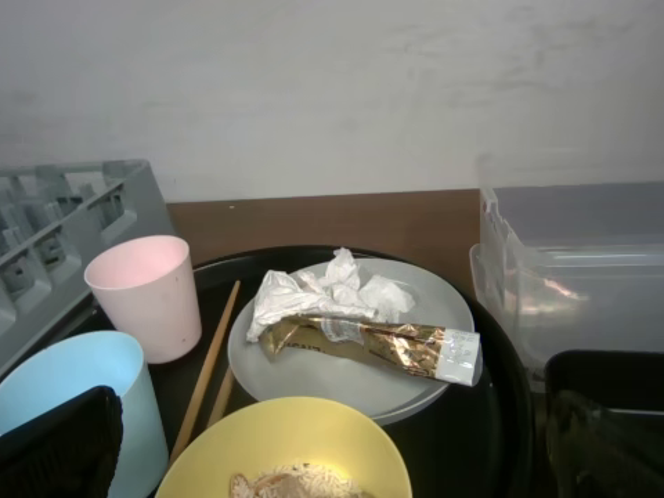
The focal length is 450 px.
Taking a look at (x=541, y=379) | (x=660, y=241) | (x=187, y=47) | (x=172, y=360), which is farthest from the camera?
(x=187, y=47)

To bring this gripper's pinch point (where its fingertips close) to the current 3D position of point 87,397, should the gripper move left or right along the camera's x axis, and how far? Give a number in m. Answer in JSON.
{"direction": "left", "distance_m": 0.046}

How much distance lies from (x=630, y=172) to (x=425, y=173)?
0.831 feet

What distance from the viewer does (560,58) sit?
50.6cm

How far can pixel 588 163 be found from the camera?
1.840ft

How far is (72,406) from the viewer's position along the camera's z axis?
0.08 meters

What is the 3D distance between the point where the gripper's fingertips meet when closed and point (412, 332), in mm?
206

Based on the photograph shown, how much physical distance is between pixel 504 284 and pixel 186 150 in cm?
48.1

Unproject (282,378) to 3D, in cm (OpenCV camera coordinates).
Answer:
(-3.6, 9.6, 33.2)

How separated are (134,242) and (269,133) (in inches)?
11.29

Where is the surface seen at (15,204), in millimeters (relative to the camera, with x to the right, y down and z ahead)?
(-401, -57, 566)

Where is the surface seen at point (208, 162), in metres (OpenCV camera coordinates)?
(-0.173, -0.121, 0.629)

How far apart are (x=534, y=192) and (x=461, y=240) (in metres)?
0.09

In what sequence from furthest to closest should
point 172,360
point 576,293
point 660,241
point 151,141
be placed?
1. point 151,141
2. point 660,241
3. point 172,360
4. point 576,293

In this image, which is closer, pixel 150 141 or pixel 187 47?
pixel 187 47

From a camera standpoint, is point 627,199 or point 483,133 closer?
point 627,199

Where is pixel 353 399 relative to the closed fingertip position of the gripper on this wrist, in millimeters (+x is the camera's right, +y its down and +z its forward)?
(15, 68, 213)

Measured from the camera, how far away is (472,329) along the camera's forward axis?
329 mm

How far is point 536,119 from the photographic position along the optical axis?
21.37 inches

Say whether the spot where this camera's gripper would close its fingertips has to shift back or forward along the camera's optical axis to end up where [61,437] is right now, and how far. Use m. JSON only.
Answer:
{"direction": "back", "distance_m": 0.020}

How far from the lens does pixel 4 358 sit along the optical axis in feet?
1.07

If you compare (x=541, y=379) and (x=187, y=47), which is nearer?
(x=541, y=379)

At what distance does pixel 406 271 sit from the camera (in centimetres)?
40.7

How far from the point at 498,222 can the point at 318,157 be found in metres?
0.34

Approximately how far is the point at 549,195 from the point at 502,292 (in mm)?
209

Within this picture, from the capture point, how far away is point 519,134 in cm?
55.5

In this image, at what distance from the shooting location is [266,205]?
62.5 centimetres
